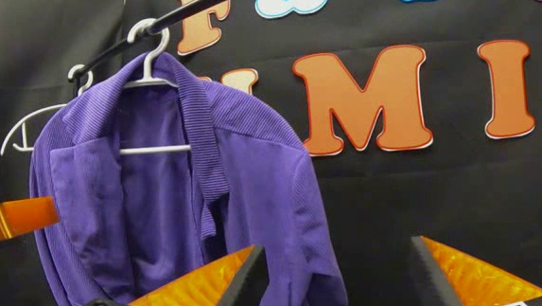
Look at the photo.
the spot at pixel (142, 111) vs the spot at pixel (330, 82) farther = The spot at pixel (330, 82)
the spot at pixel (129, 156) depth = 416mm
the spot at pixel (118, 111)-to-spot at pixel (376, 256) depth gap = 443mm
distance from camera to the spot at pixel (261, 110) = 417mm
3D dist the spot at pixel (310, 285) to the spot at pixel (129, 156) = 334mm
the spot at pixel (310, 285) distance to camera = 408mm
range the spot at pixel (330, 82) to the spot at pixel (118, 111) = 595mm
